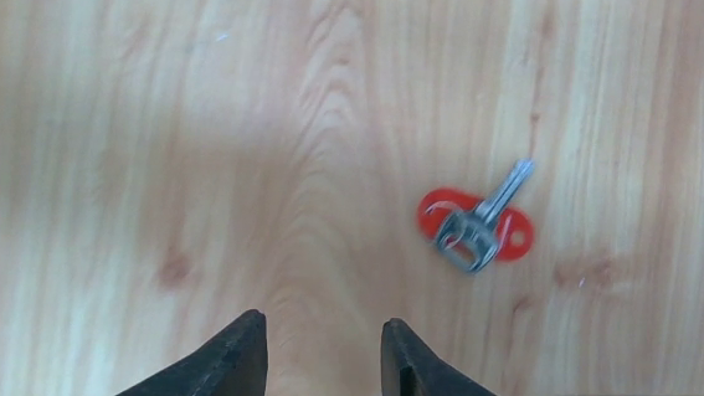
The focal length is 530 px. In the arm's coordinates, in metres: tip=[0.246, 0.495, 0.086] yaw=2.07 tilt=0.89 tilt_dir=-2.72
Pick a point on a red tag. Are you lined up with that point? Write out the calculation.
Red tag: pixel (446, 201)
Where the gripper would land, going straight down: (315, 308)
Error right in the image ≈ 0.053 m
Error up in the image ≈ 0.043 m
Image right, in the arm's axes = (cos(yaw), sin(yaw)) = (cos(2.07), sin(2.07)) = (-0.479, 0.878)
Image up, in the arm's axes = (-sin(yaw), cos(yaw)) = (-0.878, -0.479)
Move = error right * image right + error up * image up = 0.053 * (-0.479, 0.878) + 0.043 * (-0.878, -0.479) = (-0.063, 0.026) m
Target = tip + move = (0.246, 0.495) + (-0.063, 0.026) = (0.183, 0.521) m
Distance to move = sqrt((-0.063)^2 + 0.026^2) = 0.068 m
Lined up (within 0.02 m)? 0.068 >= 0.02, so no
